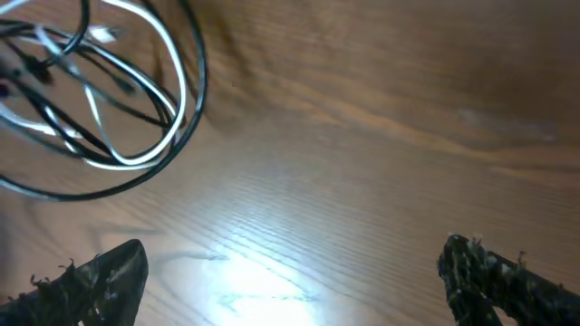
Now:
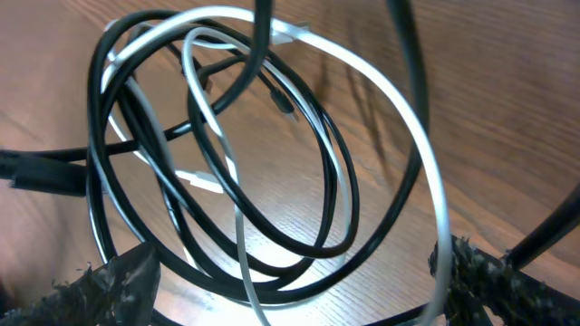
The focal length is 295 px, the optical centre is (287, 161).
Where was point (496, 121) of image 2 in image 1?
[321, 32]
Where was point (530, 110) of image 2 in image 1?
[340, 18]
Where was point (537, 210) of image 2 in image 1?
[356, 86]
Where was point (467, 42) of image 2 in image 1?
out of view
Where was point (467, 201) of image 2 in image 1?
[313, 93]
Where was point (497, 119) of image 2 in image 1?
[321, 30]
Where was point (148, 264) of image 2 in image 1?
on the gripper
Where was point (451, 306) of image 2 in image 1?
on the gripper
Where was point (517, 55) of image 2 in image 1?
out of view
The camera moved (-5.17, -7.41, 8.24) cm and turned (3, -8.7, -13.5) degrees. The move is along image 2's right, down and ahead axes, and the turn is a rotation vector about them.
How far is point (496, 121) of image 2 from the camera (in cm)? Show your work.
In image 1: (321, 32)
Lens distortion: small
Without the rotation = (321, 32) rotated by (-3, 8.7, 13.5) degrees = (394, 62)
Shift in x = 394 - 496 = -102 px
Pixels from centre = 394 - 287 = 107 px
Depth = (focal length × move right - pixels from centre × move ahead) / shift = (295 × (-5.17) - 107 × 8.24) / (-102) = (-1525.15 - 881.68) / (-102) = -2406.83 / (-102) = 23.6 cm
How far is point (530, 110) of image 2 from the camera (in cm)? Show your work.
In image 1: (340, 18)
Lens distortion: small
Without the rotation = (340, 18) rotated by (-3, 8.7, 13.5) degrees = (417, 52)
Shift in x = 417 - 530 = -113 px
Pixels from centre = 417 - 287 = 130 px
Depth = (focal length × move right - pixels from centre × move ahead) / shift = (295 × (-5.17) - 130 × 8.24) / (-113) = (-1525.15 - 1071.2) / (-113) = -2596.35 / (-113) = 23.0 cm
